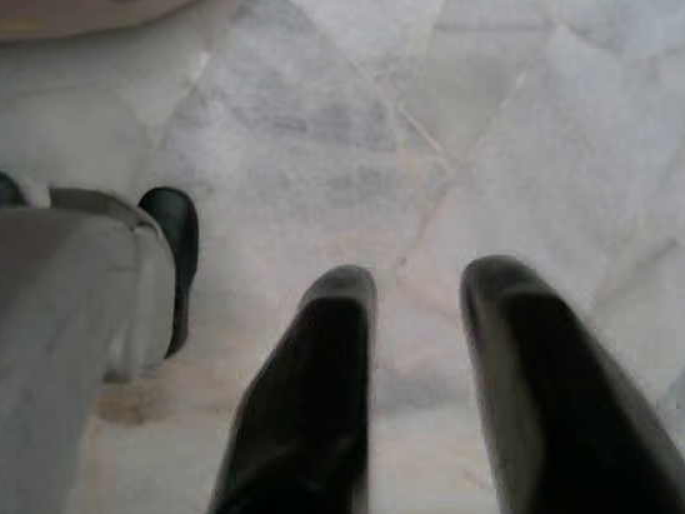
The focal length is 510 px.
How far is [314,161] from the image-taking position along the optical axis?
605 millimetres

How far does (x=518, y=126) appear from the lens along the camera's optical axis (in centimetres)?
63.6

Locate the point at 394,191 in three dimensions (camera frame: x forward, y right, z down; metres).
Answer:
(0.625, 0.064, -0.080)

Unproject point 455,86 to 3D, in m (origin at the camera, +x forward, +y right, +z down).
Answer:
(0.614, 0.137, -0.206)

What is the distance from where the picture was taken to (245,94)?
0.580 meters

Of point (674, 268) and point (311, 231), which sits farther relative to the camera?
point (674, 268)

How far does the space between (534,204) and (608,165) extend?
0.117 meters

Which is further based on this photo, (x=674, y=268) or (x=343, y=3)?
(x=674, y=268)

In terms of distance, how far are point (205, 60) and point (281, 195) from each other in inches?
6.67

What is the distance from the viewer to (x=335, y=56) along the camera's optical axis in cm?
58.7

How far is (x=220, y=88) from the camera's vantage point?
0.574 metres

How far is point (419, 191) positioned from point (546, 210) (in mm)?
180

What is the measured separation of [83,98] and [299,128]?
0.233 m

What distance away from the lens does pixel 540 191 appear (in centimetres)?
65.8

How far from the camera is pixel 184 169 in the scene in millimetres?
585

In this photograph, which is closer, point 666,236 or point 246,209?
point 246,209

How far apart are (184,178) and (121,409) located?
0.289m

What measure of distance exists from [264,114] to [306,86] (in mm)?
58

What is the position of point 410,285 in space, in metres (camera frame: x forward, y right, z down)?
(0.651, 0.088, 0.037)

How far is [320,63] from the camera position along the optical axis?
1.921 ft

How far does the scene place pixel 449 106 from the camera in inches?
24.30
